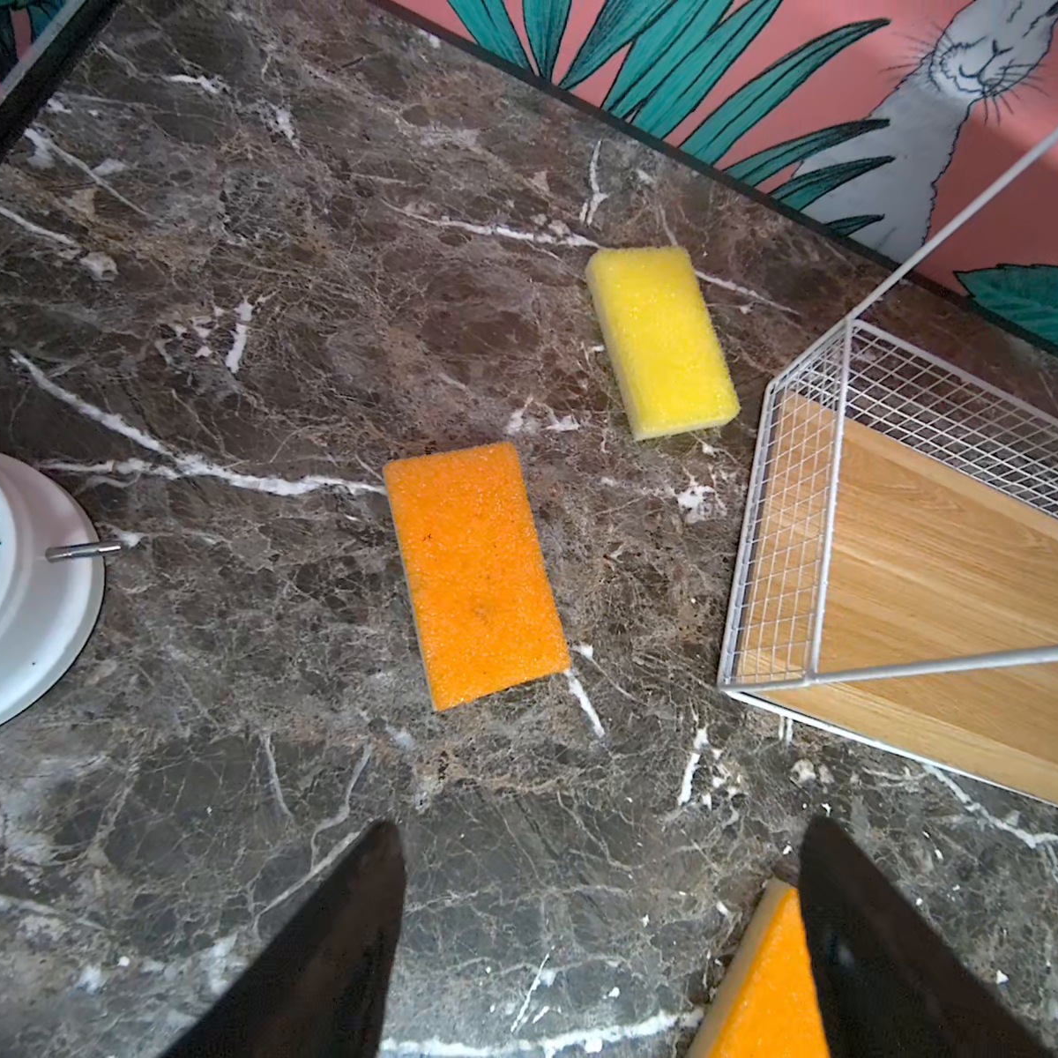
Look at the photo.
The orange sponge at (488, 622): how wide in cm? 6.6
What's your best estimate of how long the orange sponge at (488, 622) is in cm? 11.5
